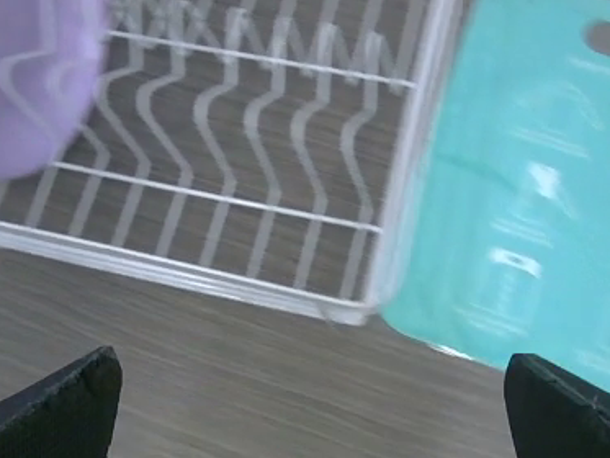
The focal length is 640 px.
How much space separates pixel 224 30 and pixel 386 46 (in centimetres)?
12.0

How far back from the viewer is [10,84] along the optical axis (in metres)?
0.405

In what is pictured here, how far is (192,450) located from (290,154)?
20.7 cm

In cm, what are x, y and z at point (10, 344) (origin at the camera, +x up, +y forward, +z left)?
(-7.4, 41.2, 18.8)

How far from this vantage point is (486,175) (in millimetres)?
438

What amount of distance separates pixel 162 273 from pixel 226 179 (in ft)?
0.285

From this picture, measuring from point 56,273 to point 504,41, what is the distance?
0.357 meters

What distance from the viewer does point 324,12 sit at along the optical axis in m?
0.497

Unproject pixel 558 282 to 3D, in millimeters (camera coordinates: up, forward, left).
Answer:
(-34, 405, -163)

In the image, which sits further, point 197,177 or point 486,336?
point 197,177

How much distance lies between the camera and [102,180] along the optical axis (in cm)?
45.1

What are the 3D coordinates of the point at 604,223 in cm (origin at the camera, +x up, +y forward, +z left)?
(0.4, 41.9, -19.9)

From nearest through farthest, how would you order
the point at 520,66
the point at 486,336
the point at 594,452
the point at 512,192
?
the point at 594,452, the point at 486,336, the point at 512,192, the point at 520,66

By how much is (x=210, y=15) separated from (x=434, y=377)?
312mm

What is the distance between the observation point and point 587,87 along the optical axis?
46.0cm

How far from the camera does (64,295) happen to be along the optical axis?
1.389ft

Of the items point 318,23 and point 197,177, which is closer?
point 197,177

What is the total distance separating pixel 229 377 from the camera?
39.5cm

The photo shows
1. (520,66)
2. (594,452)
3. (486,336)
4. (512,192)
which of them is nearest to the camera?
(594,452)

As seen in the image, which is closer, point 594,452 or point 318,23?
point 594,452

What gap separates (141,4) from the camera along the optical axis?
19.71 inches

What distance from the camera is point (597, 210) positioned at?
16.65 inches

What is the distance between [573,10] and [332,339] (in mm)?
309
